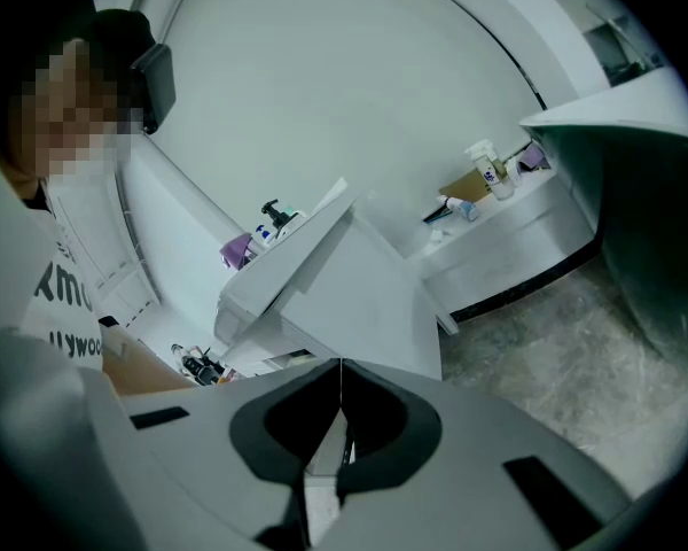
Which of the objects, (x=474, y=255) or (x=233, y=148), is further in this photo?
(x=233, y=148)

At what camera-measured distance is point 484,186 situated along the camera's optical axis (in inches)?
18.64

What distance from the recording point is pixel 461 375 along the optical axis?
0.558m

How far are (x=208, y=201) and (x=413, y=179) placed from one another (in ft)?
4.081

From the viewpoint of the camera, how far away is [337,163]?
2.152 ft

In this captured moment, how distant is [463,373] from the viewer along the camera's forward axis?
1.821 feet

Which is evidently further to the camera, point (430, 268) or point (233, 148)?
point (233, 148)

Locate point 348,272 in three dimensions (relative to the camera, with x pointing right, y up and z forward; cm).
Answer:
(0.9, 0.6, 37.3)

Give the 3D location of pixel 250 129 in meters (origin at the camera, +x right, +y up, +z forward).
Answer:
(-0.446, 0.700, 0.619)

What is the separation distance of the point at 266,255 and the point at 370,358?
249 millimetres

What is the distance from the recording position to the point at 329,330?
0.269 meters

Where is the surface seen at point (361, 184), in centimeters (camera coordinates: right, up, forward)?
(7.6, 39.0, 68.8)

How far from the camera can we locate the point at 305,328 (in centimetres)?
24.0

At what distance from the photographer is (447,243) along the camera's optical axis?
0.532m

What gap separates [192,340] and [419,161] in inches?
195.97

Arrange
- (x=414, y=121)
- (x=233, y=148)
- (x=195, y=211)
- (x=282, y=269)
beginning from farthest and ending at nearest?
(x=195, y=211), (x=233, y=148), (x=414, y=121), (x=282, y=269)

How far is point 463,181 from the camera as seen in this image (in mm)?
500

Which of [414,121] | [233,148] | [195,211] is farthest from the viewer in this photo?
[195,211]

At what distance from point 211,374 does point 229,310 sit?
12.605 feet

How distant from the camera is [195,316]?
2.439 m

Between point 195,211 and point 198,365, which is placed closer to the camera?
point 195,211

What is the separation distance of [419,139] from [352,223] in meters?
0.431

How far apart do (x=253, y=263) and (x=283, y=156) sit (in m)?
0.753
